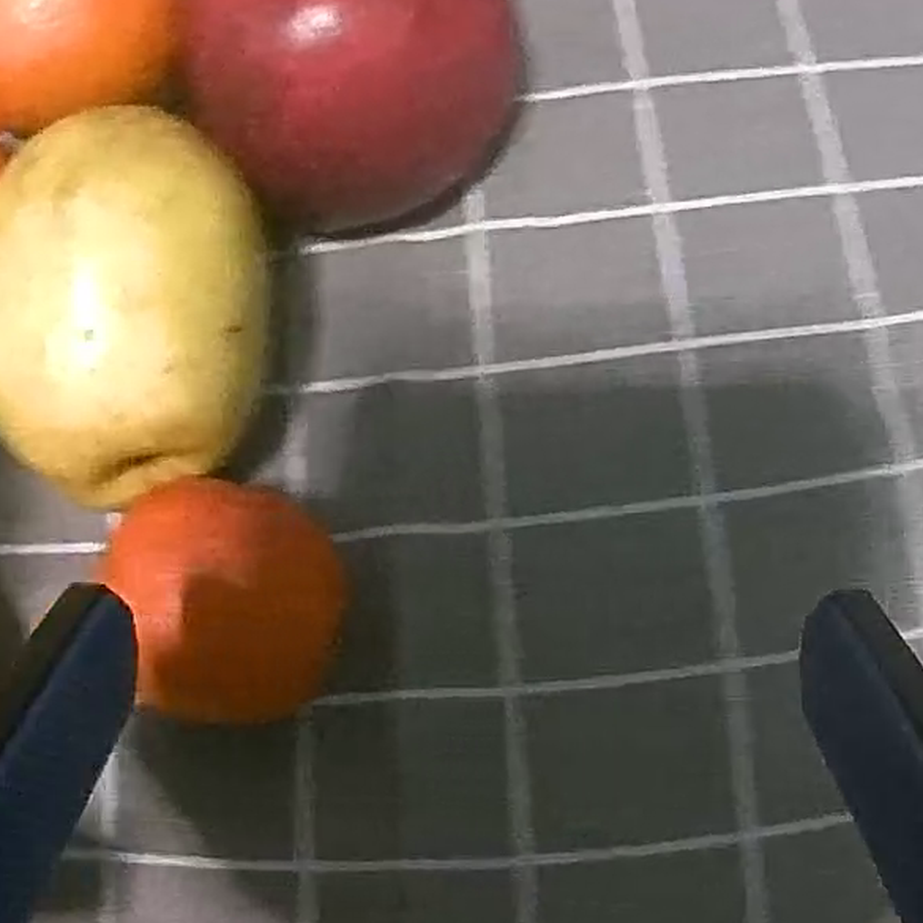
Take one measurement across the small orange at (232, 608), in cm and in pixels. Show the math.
Real size ≈ 4.3 cm
Endpoints: (190, 476), (269, 723)
Apparent size = √((269 − 190)² + (723 − 476)²) = 259 px
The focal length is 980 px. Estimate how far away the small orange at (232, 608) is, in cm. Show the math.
Distance from the camera = focal length × real size / apparent size = 980 × 4.3 / 259 = 16.3 cm
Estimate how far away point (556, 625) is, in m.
0.177
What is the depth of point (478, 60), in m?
0.180
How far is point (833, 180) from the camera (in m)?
0.204
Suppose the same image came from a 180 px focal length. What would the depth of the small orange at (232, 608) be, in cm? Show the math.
Distance from the camera = focal length × real size / apparent size = 180 × 4.3 / 259 = 3.0 cm
